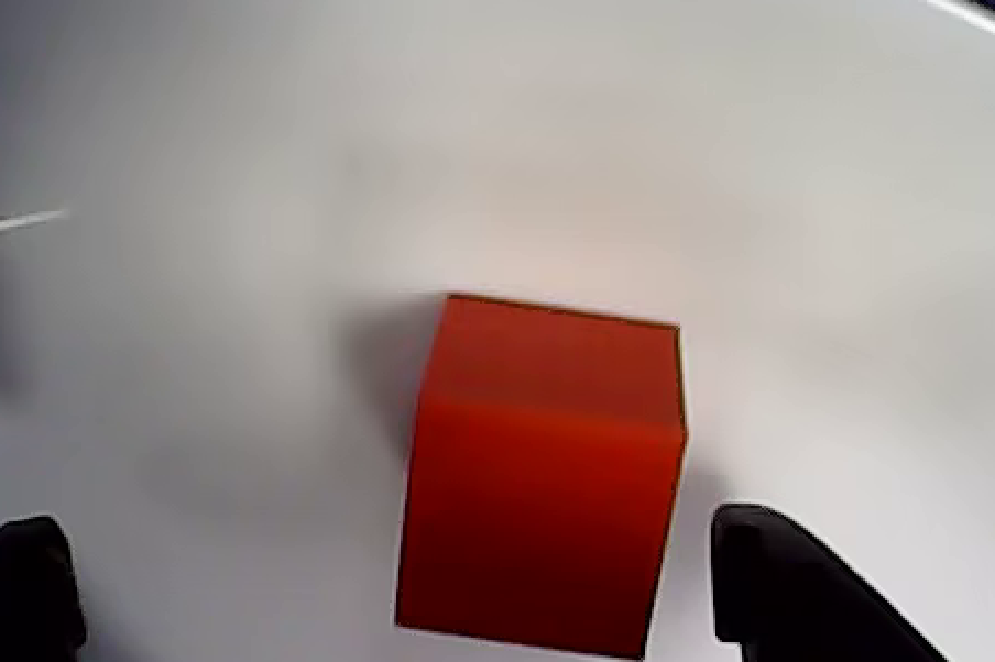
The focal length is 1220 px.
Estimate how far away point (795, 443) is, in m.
0.10
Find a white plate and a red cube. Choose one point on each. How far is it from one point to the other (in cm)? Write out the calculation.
White plate: at (309, 91), depth ≈ 9.0 cm
Red cube: at (549, 418), depth ≈ 8.8 cm
Difference across the image ≈ 3.1 cm
Depth difference = 9.0 - 8.8 = 0.2 cm
Distance = √(difference across the image² + depth difference²) = √(3.1² + 0.2²) = 3.1 cm
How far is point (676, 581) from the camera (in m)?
0.11
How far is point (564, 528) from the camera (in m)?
0.09
